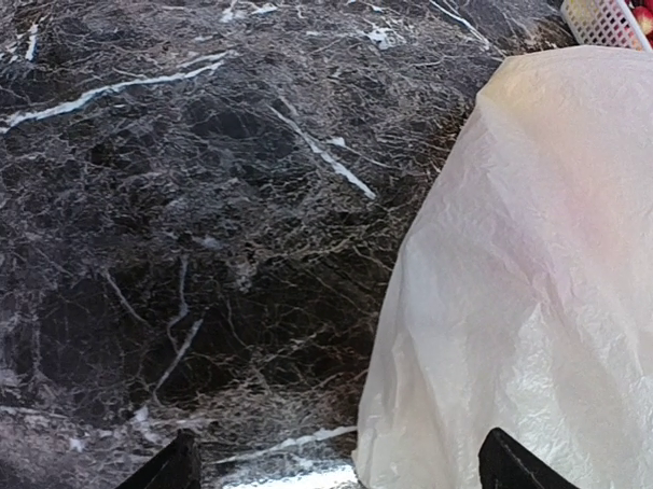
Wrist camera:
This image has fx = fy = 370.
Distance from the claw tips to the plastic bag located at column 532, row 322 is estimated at 8.8 cm.
